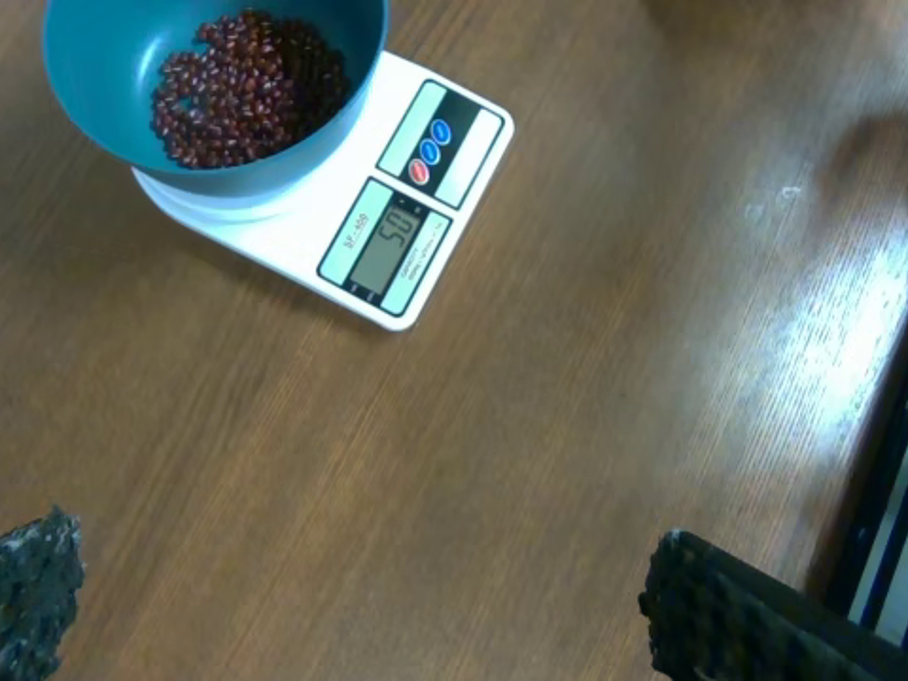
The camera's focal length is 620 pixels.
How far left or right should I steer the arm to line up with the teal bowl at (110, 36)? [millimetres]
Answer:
left 143 mm
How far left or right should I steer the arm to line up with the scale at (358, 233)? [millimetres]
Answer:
left 9 mm
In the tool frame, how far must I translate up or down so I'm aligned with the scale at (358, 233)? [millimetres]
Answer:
down 28 mm
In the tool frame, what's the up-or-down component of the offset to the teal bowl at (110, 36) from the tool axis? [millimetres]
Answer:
up 75 mm
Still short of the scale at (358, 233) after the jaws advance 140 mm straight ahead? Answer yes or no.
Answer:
yes
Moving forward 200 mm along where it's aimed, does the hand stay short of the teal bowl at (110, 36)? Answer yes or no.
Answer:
yes
